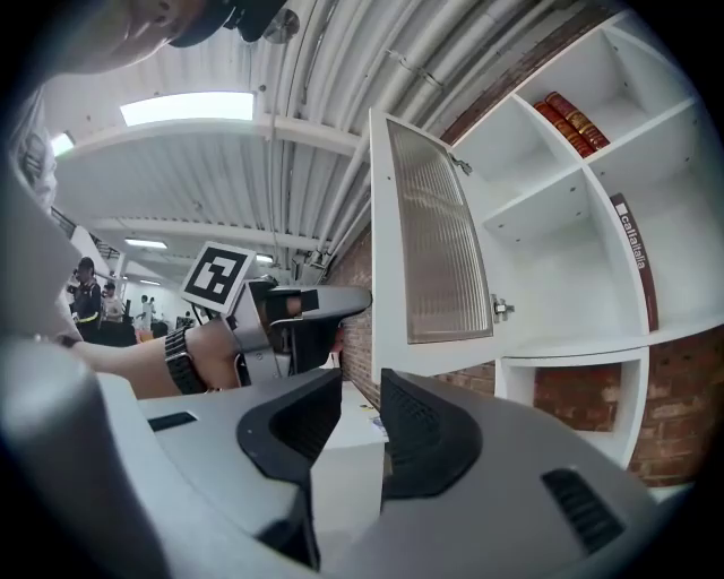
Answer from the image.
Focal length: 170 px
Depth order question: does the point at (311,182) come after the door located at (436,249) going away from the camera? yes
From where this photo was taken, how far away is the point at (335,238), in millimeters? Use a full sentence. In camera coordinates, the point at (335,238) has a depth of 2180mm.
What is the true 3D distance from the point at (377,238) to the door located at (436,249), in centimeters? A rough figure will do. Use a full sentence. The point at (377,238) and the door located at (436,249) are 11cm apart.
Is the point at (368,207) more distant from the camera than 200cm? no
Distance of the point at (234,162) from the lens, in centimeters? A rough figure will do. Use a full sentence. Looking through the camera, the point at (234,162) is about 134cm away.
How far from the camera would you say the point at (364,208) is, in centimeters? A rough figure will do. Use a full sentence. The range from the camera to the point at (364,208) is 161cm.
